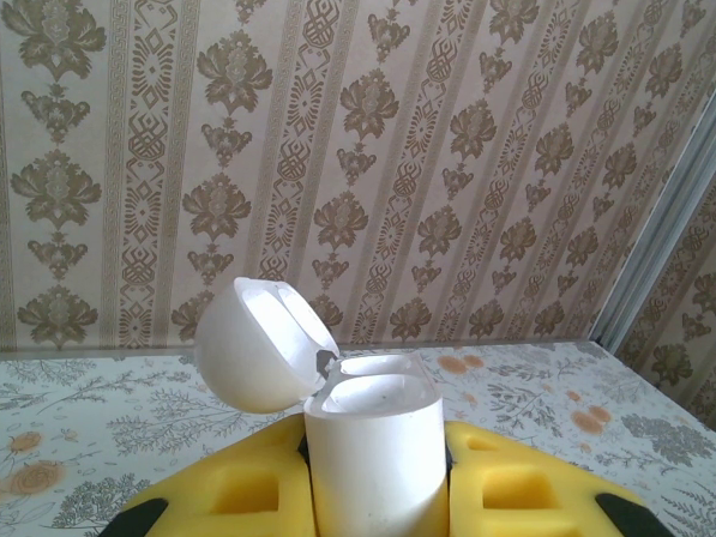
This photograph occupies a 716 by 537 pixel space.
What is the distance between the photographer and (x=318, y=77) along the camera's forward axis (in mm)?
472

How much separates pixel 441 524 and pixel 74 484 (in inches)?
14.75

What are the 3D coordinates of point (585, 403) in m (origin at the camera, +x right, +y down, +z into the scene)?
(0.308, 0.182, 0.616)

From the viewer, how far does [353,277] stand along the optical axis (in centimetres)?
59.9

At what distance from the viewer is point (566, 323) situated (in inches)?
32.20

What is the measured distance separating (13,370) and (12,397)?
1.44 inches

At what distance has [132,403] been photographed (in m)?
0.43

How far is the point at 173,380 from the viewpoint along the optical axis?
18.59 inches

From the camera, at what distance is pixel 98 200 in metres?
0.45

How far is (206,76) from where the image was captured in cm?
43.5

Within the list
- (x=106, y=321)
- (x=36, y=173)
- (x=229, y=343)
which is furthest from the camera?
(x=106, y=321)

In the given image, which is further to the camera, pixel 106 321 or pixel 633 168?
pixel 633 168

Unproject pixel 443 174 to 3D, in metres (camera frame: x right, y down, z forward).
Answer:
(0.106, -0.117, 0.578)

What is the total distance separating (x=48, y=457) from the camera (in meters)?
0.36

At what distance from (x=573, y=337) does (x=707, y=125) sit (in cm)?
40.3

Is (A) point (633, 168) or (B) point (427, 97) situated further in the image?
(A) point (633, 168)

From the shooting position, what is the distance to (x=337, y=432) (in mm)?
67

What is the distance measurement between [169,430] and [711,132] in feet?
2.77

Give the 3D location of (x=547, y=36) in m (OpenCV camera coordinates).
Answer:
(0.224, -0.274, 0.543)

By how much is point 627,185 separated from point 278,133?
21.73 inches

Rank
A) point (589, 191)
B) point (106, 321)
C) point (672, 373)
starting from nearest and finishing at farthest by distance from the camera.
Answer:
point (106, 321) < point (589, 191) < point (672, 373)

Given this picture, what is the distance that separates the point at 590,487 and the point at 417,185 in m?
0.53

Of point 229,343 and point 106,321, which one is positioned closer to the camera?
point 229,343
